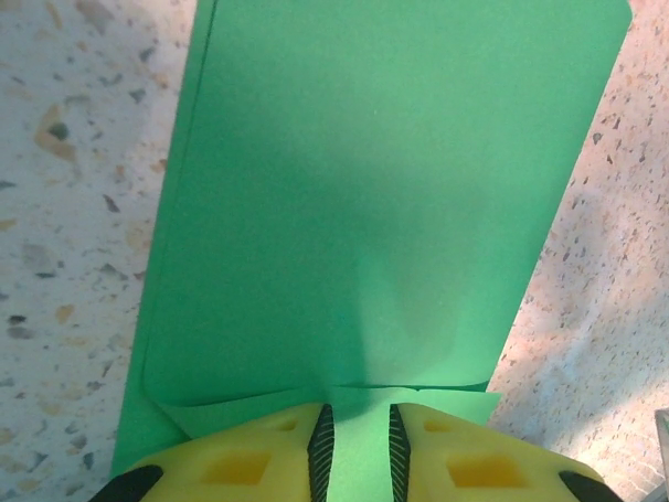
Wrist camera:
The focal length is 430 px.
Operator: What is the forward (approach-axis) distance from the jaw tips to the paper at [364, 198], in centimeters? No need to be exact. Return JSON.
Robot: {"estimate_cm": 1}
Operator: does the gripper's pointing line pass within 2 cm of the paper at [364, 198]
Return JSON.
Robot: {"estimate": false}
